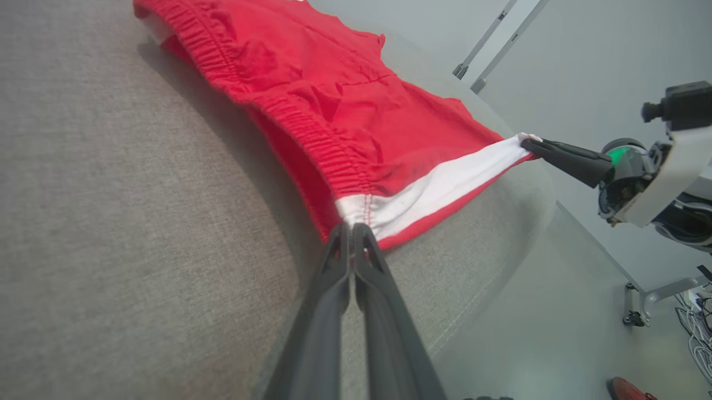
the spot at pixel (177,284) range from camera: 4.5 inches
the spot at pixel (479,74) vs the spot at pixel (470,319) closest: the spot at pixel (470,319)
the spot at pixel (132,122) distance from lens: 5.5 inches
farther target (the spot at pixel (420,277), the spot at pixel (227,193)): the spot at pixel (420,277)
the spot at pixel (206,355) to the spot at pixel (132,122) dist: 4.9 inches
